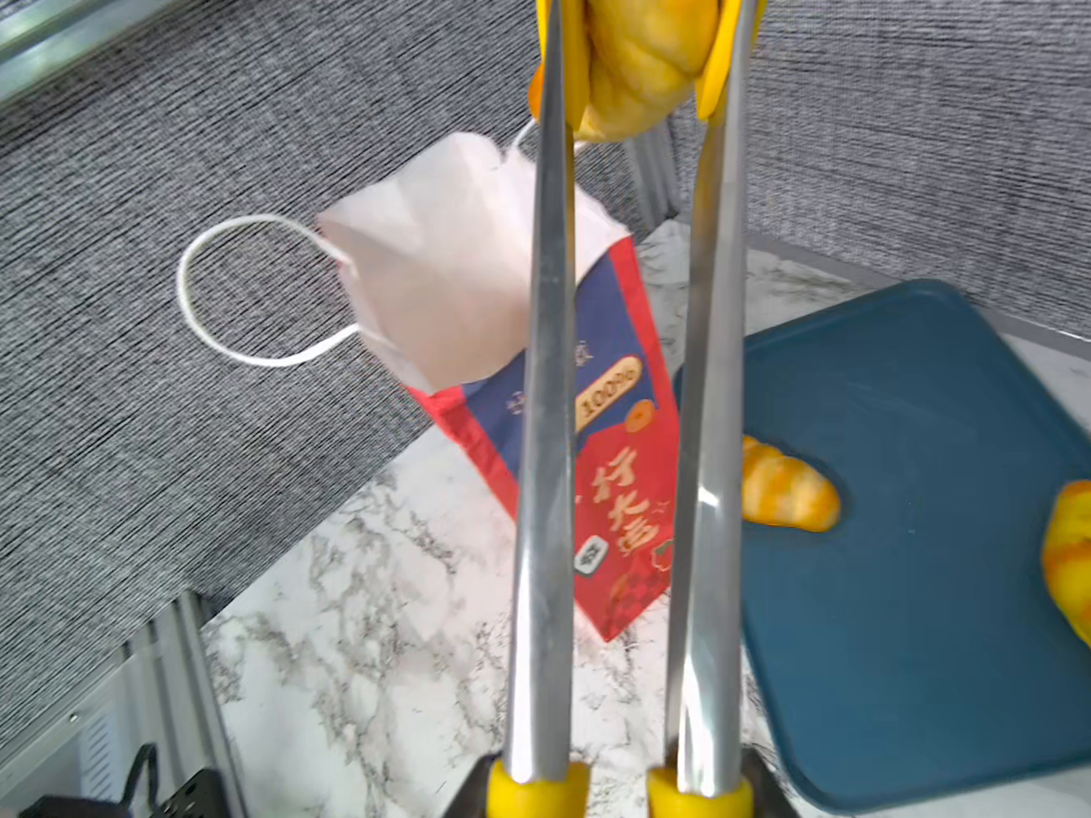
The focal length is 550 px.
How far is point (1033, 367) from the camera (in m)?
0.447
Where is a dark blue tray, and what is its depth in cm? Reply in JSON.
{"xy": [934, 683], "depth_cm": 34.1}
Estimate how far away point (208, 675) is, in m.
0.531
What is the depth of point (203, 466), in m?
0.563
